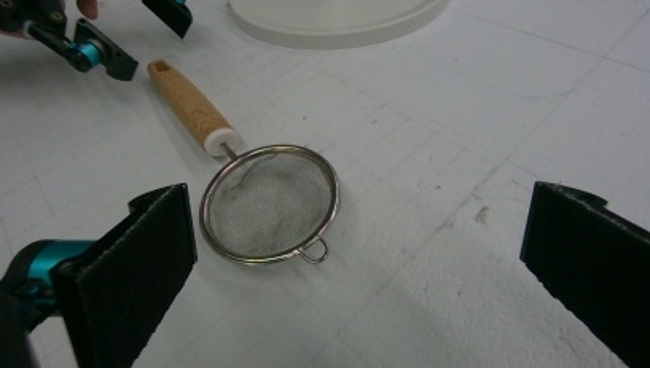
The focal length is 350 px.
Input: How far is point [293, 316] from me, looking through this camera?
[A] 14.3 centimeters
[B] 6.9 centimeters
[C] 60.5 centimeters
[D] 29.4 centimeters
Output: A
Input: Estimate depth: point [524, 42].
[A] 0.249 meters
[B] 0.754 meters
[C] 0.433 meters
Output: A
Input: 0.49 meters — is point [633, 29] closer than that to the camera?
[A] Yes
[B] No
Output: A
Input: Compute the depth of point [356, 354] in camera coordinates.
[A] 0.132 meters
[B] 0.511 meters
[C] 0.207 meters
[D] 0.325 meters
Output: A
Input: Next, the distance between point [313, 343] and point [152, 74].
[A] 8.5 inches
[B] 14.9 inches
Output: A
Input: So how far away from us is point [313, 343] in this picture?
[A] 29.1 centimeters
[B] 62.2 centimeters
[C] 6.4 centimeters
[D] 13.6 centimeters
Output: D
